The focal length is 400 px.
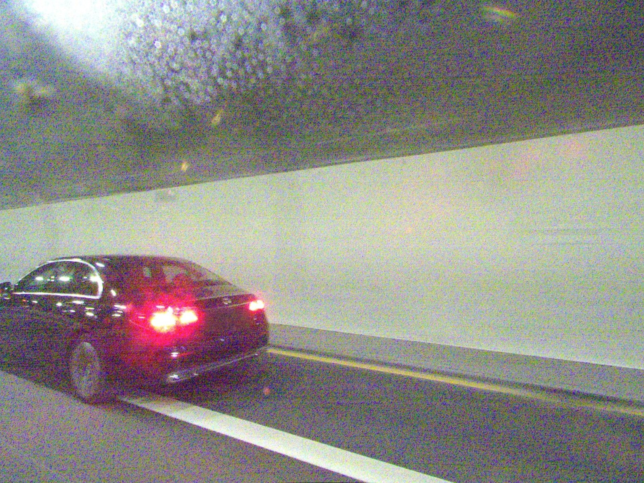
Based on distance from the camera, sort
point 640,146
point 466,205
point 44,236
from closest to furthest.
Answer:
point 640,146, point 466,205, point 44,236

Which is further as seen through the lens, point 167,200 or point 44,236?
point 44,236

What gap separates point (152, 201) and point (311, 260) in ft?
16.7

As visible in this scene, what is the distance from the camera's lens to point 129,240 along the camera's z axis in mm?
11209

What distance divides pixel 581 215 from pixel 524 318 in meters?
1.59

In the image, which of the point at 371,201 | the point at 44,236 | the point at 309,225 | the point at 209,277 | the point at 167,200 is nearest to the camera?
the point at 209,277

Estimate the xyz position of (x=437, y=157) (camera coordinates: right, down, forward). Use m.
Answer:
(1.85, -1.29, 6.32)

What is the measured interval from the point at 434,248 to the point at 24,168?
13362mm

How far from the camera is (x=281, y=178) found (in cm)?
807

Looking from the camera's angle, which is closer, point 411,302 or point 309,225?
point 411,302

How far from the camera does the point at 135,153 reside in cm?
996

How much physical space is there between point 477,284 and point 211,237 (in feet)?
19.9

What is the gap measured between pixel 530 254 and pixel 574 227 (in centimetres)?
67

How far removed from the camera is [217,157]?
8708mm

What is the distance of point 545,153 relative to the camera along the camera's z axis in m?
5.57

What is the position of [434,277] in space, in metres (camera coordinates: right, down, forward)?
(1.87, 0.58, 6.52)

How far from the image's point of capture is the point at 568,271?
5.54 m

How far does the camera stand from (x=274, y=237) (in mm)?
8408

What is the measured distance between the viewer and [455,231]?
6383mm

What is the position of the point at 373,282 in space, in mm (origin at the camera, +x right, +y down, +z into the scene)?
(939, 718, 7107)

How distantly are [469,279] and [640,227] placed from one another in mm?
2255

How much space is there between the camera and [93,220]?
1212 centimetres
